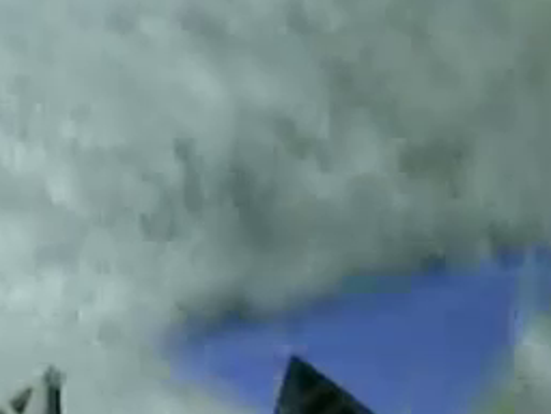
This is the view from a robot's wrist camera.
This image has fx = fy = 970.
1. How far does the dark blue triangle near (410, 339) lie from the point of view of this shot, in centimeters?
16.5 cm
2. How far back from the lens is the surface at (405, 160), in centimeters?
15.9 cm
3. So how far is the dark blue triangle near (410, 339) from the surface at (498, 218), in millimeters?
24 mm
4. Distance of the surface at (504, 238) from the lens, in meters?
0.164 m
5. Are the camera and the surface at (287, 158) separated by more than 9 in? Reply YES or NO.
NO
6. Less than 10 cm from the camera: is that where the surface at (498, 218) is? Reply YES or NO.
NO
